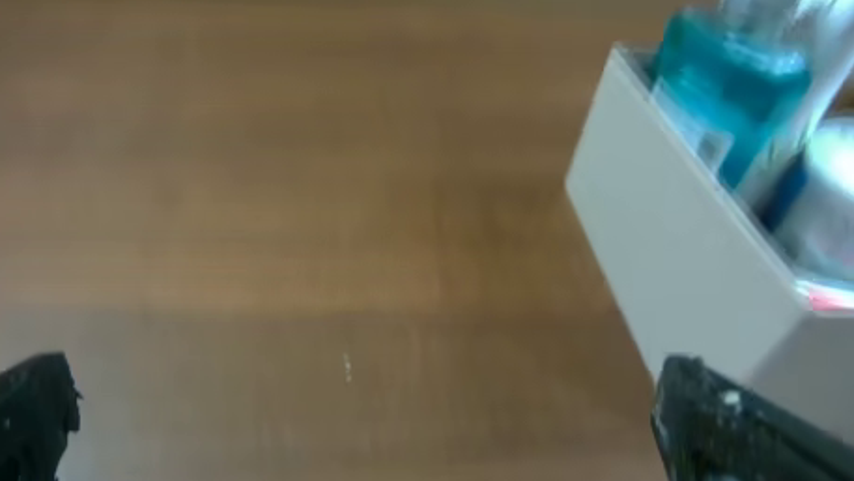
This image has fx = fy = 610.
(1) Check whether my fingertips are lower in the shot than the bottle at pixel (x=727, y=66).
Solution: yes
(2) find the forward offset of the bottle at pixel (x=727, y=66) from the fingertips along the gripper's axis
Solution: about 8.3 inches
